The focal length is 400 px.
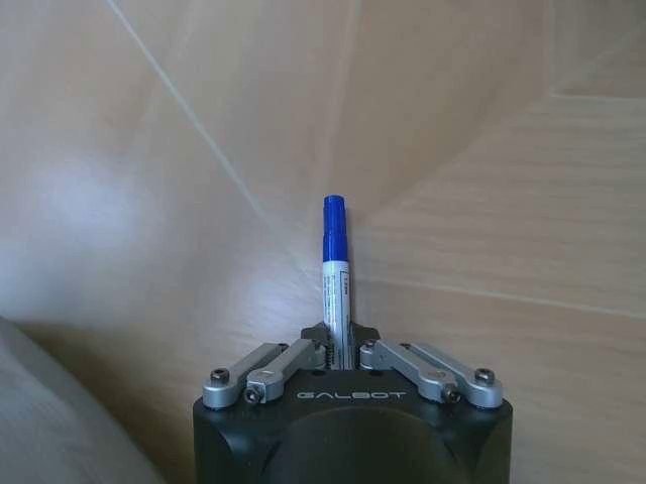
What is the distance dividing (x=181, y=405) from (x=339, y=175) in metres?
0.173

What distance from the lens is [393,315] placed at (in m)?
0.225

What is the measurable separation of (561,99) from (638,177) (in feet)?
0.210

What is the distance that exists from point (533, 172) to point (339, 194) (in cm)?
11.8

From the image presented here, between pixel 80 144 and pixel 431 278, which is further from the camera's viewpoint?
pixel 80 144

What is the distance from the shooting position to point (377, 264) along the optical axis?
0.235 meters

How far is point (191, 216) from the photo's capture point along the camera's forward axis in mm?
267

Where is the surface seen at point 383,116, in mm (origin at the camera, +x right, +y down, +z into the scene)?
(43, -86, 261)

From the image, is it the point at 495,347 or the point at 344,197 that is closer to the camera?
the point at 495,347

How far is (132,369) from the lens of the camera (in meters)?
0.245

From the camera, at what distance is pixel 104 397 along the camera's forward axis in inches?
9.87

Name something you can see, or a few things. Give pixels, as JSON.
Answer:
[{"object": "blue cap", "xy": [335, 234]}]

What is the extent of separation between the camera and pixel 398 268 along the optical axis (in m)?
0.232

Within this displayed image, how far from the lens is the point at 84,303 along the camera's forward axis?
26.0 centimetres

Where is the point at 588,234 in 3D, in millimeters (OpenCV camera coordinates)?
(150, -6, 217)

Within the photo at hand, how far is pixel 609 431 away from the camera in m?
0.189

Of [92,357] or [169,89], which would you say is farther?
[169,89]

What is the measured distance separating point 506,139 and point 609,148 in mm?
57
